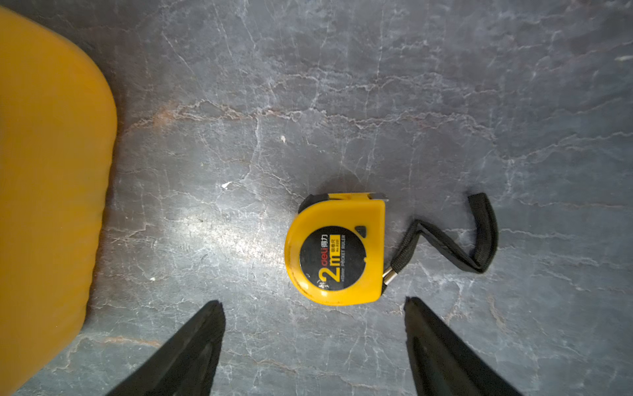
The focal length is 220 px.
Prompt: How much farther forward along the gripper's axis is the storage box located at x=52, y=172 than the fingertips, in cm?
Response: 4.0

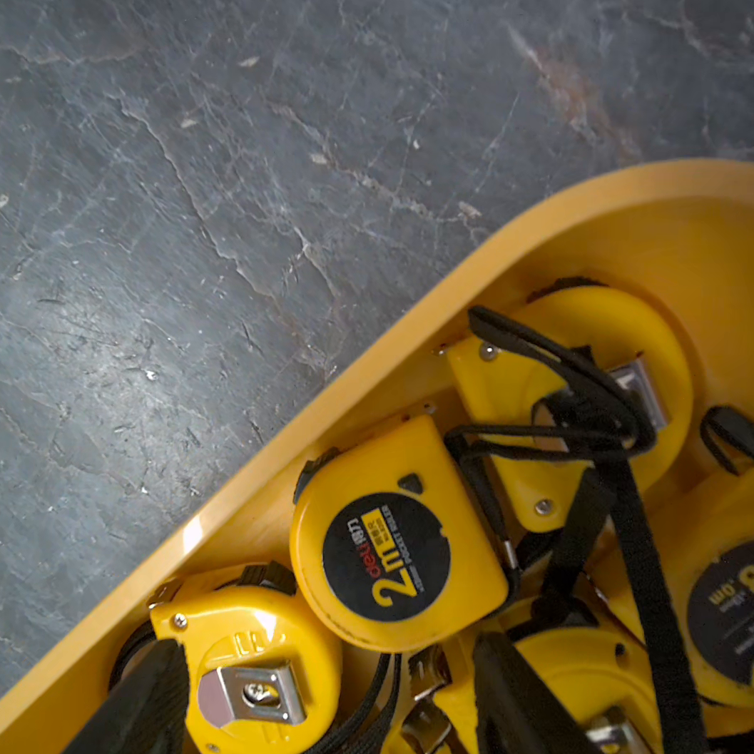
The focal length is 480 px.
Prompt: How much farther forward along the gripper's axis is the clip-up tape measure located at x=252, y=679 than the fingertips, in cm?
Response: 3.3

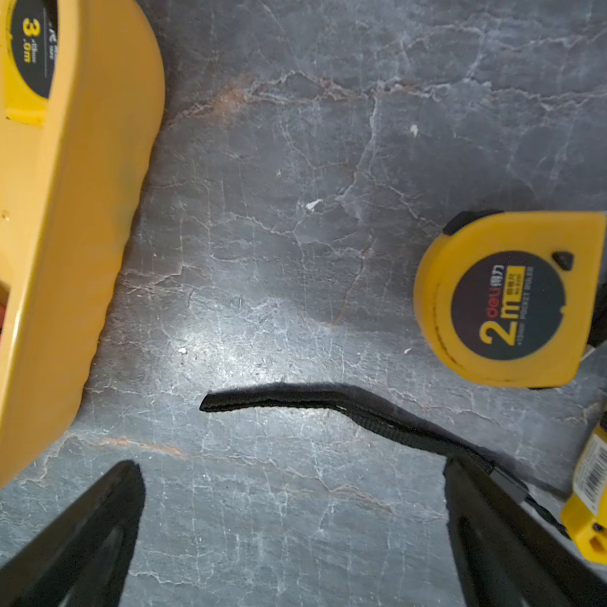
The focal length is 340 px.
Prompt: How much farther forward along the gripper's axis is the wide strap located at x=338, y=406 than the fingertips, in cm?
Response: 6.0

